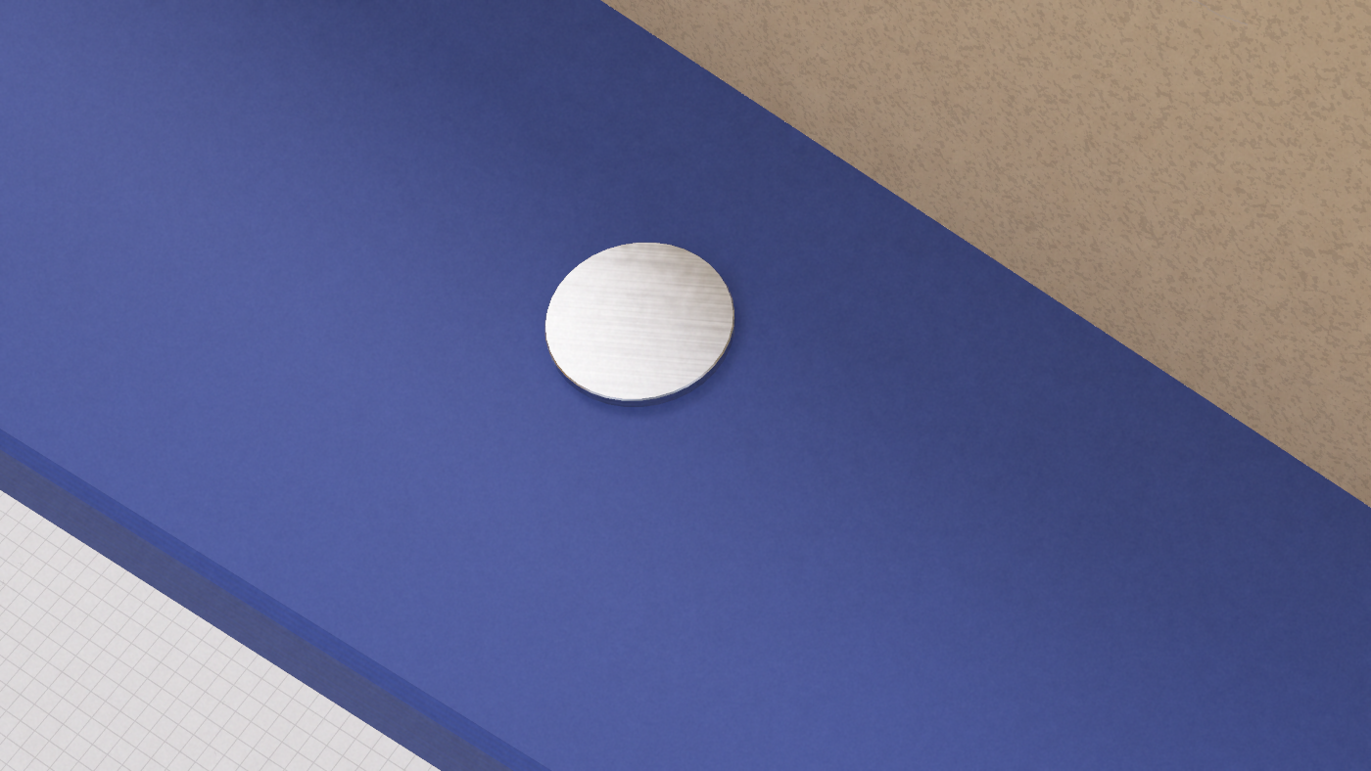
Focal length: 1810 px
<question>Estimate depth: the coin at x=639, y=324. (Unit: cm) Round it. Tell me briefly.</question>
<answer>Its depth is about 24 cm.</answer>
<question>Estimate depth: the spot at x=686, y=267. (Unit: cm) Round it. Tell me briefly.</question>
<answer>Its depth is about 25 cm.</answer>
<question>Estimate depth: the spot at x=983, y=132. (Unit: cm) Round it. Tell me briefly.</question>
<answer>Its depth is about 23 cm.</answer>
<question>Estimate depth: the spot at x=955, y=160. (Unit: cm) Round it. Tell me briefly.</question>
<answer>Its depth is about 24 cm.</answer>
